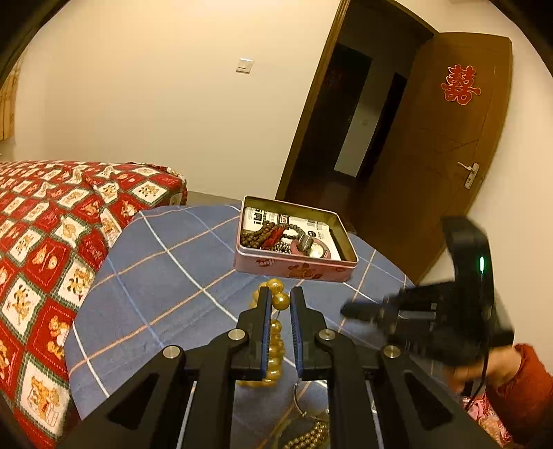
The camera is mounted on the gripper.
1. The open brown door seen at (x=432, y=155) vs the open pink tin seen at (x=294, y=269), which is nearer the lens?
the open pink tin
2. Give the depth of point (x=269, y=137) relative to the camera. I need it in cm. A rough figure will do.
127 cm
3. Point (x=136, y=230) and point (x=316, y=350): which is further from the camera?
point (x=136, y=230)
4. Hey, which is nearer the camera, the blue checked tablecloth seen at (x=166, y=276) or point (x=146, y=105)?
the blue checked tablecloth seen at (x=166, y=276)
